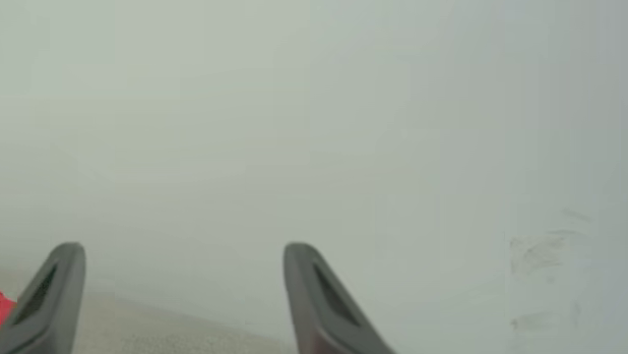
point (517,329) camera distance: 70.6cm
true distance point (517,329) to point (166,2): 60.2cm
point (193,39) distance from viewpoint: 59.1cm
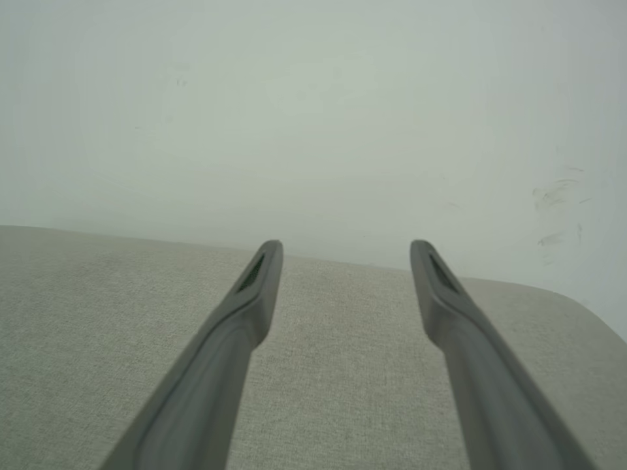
point (236,47) camera distance: 58.2cm
true distance point (334,16) to point (166,403): 62.8cm
point (501,382) distance from viewpoint: 5.7cm
